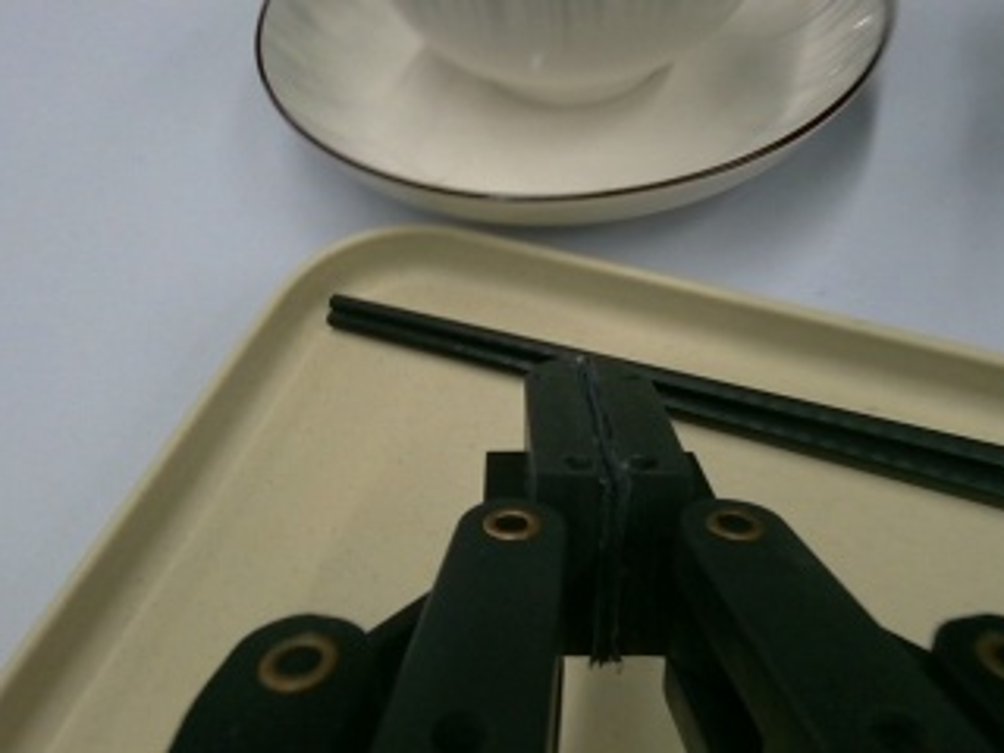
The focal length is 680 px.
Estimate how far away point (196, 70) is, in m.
0.232
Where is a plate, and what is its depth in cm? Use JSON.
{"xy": [484, 155], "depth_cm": 18.8}
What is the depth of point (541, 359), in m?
0.155
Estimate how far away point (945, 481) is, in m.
0.130
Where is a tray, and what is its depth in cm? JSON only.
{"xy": [309, 487], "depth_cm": 14.7}
